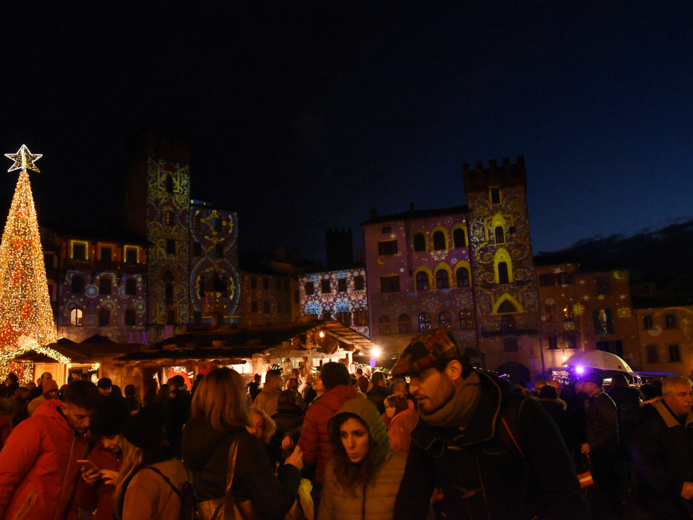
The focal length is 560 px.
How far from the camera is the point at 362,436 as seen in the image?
3.11 metres

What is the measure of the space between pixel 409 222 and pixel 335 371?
34620 mm

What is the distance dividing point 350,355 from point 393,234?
74.7 feet

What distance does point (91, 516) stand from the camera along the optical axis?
15.0ft

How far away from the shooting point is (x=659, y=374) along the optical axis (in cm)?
2091

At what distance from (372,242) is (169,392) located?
31.4m

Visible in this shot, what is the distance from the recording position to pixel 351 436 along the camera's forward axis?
122 inches

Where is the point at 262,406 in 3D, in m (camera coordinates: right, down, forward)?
(-1.05, 1.83, 6.97)

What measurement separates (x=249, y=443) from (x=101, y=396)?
1511 mm

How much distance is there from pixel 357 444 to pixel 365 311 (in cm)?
3758

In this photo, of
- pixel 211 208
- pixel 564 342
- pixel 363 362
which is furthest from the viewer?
pixel 211 208

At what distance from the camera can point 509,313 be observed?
36.3 m

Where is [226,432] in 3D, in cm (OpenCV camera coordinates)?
(-67, 97, 315)

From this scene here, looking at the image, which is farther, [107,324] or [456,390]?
[107,324]

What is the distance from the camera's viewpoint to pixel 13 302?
2062cm

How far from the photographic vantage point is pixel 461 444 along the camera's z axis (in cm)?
241

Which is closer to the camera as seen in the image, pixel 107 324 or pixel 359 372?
pixel 359 372

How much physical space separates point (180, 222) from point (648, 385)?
123 ft

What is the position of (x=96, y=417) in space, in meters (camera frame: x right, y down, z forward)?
(-1.66, 1.04, 3.71)

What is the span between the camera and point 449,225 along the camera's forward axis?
1521 inches

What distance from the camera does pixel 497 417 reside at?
93.7 inches

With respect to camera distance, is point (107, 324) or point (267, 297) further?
point (267, 297)

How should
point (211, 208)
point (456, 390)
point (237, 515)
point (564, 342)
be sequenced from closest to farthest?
1. point (456, 390)
2. point (237, 515)
3. point (564, 342)
4. point (211, 208)
